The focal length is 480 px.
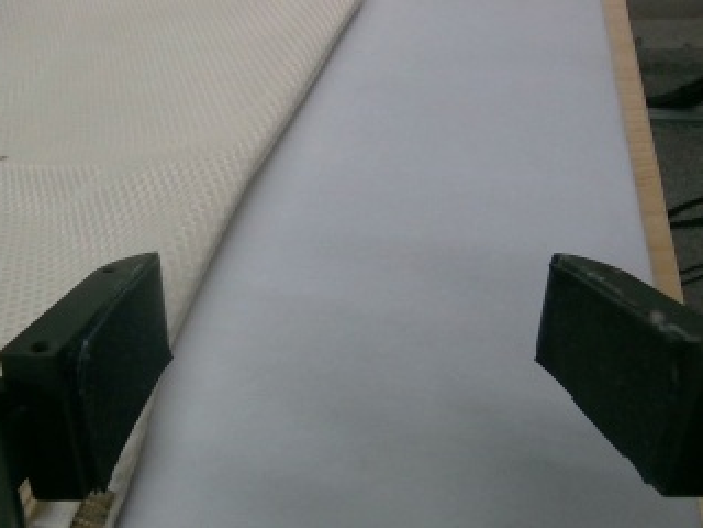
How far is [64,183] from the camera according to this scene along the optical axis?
7.90 inches

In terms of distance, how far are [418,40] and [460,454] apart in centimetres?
20.4

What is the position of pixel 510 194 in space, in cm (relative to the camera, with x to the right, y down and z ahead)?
(5.6, -2.4, 17.1)

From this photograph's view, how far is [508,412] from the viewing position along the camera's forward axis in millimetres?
121

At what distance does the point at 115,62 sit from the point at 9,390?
26.6cm

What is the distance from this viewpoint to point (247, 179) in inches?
7.63

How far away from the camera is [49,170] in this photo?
0.208 meters

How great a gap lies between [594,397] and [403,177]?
0.117 meters

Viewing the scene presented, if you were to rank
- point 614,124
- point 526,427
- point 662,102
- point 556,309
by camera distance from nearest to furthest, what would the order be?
point 556,309 < point 526,427 < point 614,124 < point 662,102

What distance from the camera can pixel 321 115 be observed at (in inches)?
8.47

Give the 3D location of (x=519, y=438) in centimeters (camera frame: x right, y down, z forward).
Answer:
(4.0, 4.2, 11.6)

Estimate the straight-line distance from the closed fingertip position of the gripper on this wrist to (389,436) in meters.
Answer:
0.039

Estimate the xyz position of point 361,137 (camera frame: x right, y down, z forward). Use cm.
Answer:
(0.4, -5.3, 20.2)

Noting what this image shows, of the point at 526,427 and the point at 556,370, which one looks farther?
the point at 526,427

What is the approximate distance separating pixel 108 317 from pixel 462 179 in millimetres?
139

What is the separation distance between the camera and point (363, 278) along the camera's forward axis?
0.513 feet

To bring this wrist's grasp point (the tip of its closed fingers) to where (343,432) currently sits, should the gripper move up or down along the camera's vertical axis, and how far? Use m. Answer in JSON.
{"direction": "down", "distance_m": 0.037}

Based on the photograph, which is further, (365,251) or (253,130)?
(253,130)

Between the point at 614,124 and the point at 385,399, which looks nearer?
the point at 385,399

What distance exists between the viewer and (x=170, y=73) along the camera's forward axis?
0.820ft

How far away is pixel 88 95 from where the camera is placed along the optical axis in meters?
0.249

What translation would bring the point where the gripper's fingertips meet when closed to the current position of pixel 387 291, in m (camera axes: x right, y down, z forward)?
(0.008, 0.002, 0.039)

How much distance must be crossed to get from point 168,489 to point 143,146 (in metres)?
0.151

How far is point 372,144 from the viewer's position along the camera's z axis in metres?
0.198

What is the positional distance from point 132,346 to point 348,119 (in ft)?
0.515

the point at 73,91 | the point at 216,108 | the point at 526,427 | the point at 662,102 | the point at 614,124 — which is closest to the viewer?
the point at 526,427

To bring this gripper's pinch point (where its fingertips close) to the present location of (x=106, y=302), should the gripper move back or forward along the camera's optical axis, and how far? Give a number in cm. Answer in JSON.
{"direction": "back", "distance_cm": 4.1}
